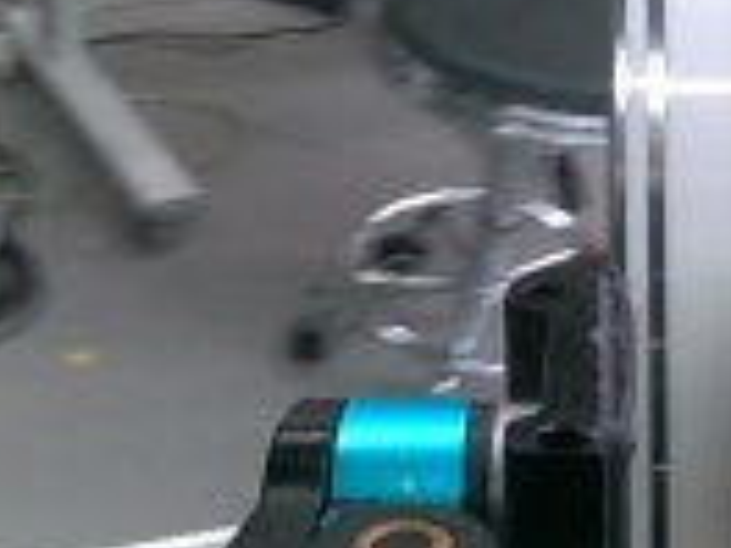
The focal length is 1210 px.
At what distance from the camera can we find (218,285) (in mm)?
1452

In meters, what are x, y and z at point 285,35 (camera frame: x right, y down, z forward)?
(-0.117, -0.375, 1.967)

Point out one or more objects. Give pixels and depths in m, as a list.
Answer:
- flat white tag (700, 202): 0.089 m

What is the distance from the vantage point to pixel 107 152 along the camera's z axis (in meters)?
1.541

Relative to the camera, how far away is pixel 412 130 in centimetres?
178.3

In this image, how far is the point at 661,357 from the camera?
0.089m

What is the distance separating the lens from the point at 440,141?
1.772m

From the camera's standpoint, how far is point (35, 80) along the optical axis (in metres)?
1.754

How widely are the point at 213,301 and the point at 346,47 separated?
0.673 meters

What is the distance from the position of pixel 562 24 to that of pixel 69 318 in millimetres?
633

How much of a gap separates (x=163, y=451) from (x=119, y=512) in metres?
0.087

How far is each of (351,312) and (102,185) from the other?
1.298 ft

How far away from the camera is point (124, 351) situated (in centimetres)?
135.1

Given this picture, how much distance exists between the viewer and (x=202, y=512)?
1.185 m

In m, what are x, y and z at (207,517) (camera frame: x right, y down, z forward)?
(-0.143, 0.231, 1.177)
